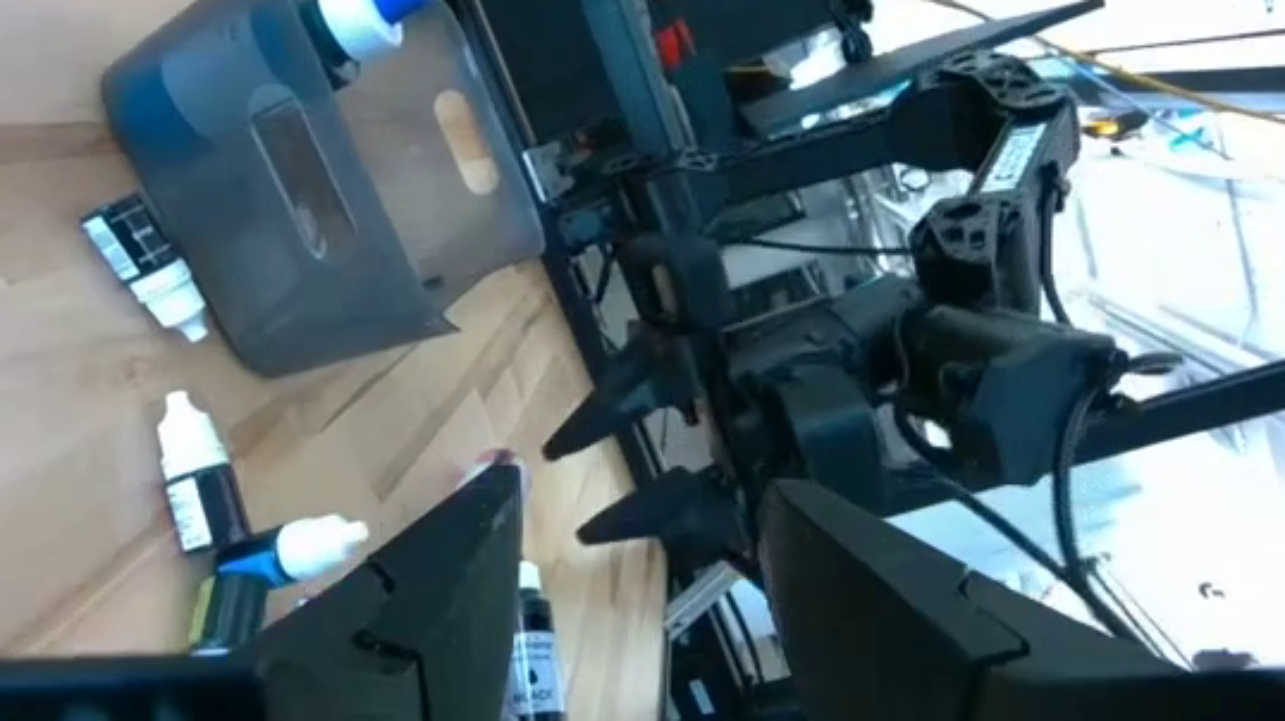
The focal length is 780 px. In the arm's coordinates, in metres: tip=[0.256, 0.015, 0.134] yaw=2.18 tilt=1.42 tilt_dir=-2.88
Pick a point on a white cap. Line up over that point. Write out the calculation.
White cap: pixel (318, 540)
Spot straight below the gripper: (13, 674)
Offset right in the picture ≈ 0.037 m
Offset up in the picture ≈ 0.046 m
Picture right, in the arm's axes = (cos(yaw), sin(yaw)) = (cos(2.18), sin(2.18)) = (-0.572, 0.820)
Picture up, in the arm's axes = (-sin(yaw), cos(yaw)) = (-0.820, -0.572)
Move = offset right × picture right + offset up × picture up = 0.037 × (-0.572, 0.820) + 0.046 × (-0.820, -0.572) = (-0.059, 0.004) m
Goal = tip + move = (0.256, 0.015) + (-0.059, 0.004) = (0.197, 0.019) m
Distance to move = √((-0.059)² + 0.004²) = 0.059 m
Already lined up (within 0.02 m)? 0.059 ≥ 0.02, so no
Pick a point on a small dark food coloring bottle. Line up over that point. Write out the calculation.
Small dark food coloring bottle: pixel (536, 691)
Spot straight below the gripper: (13, 674)
Offset right in the picture ≈ 0.172 m
Offset up in the picture ≈ 0.068 m (measured parallel to the ground, though from here the point appears below the landing spot)
Picture right, in the arm's axes = (cos(yaw), sin(yaw)) = (cos(2.18), sin(2.18)) = (-0.572, 0.820)
Picture up, in the arm's axes = (-sin(yaw), cos(yaw)) = (-0.820, -0.572)
Move = offset right × picture right + offset up × picture up = 0.172 × (-0.572, 0.820) + 0.068 × (-0.820, -0.572) = (-0.154, 0.102) m
Goal = tip + move = (0.256, 0.015) + (-0.154, 0.102) = (0.102, 0.117) m
Distance to move = √((-0.154)² + 0.102²) = 0.185 m
Already lined up (within 0.02 m)? 0.185 ≥ 0.02, so no
